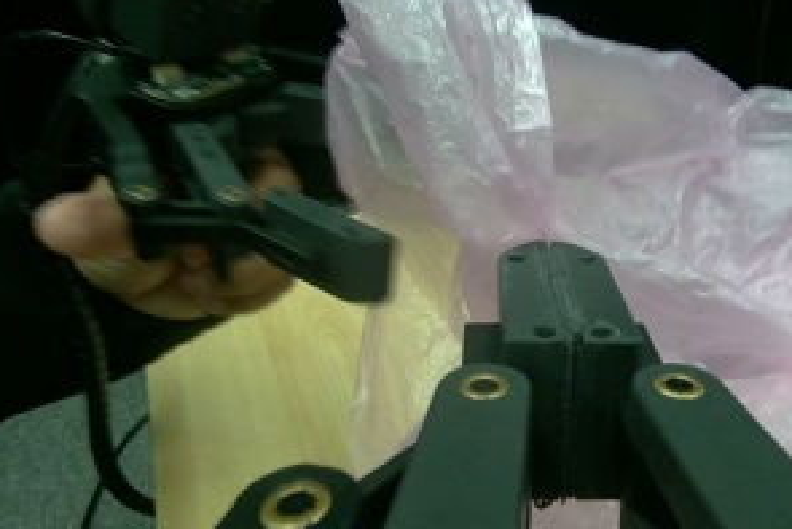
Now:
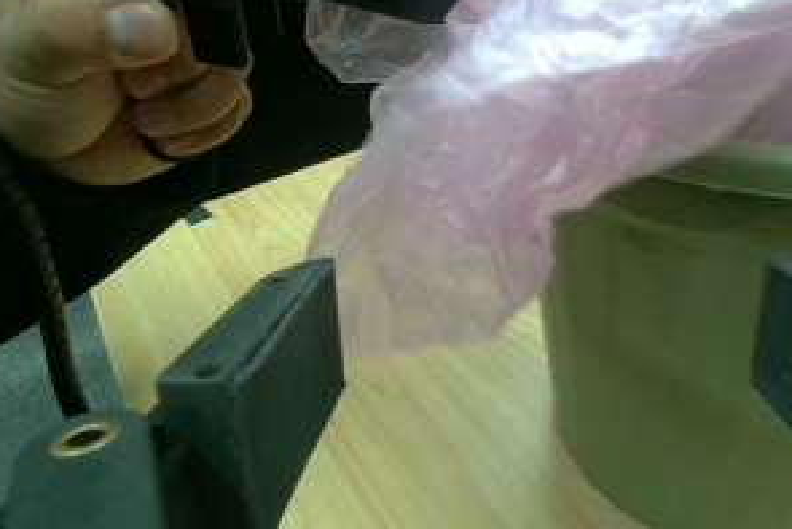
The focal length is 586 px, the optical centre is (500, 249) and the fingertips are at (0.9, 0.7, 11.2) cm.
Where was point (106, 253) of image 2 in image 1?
[150, 351]
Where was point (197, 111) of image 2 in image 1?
[233, 283]
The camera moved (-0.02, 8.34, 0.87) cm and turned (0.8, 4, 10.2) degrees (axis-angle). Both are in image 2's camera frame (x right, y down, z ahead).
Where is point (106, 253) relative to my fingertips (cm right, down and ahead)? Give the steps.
In image 1: (150, 351)
Lens distortion: small
Without the rotation = (150, 351) rotated by (-0.8, -4, -10.2) degrees = (117, 431)
Shift in y = 431 - 253 = 178 px
Pixels from centre = 431 - 249 = 182 px
Depth = (focal length · move down - pixels from centre · move ahead) / shift = (586 · 8.34 - 182 · 0.87) / 178 = (4887.24 - 158.34) / 178 = 4728.9 / 178 = 26.6 cm
Right of the camera ≈ -18.1 cm
Down from the camera ≈ 0.2 cm
Offset = (right, down, depth) - fingertips = (-18.1, 0.2, 26.6) - (0.9, 0.7, 11.2) = (-19.0, -0.5, 15.4) cm
Between the fingers? no
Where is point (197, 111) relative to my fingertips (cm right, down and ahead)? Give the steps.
In image 1: (233, 283)
Lens distortion: small
Without the rotation = (233, 283) rotated by (-0.8, -4, -10.2) degrees = (193, 345)
Shift in y = 345 - 111 = 234 px
Pixels from centre = 345 - 249 = 96 px
Depth = (focal length · move down - pixels from centre · move ahead) / shift = (586 · 8.34 - 96 · 0.87) / 234 = (4887.24 - 83.52) / 234 = 4803.72 / 234 = 20.5 cm
Right of the camera ≈ -10.7 cm
Down from the camera ≈ -4.9 cm
Offset = (right, down, depth) - fingertips = (-10.7, -4.9, 20.5) - (0.9, 0.7, 11.2) = (-11.6, -5.6, 9.3) cm
Between the fingers? no
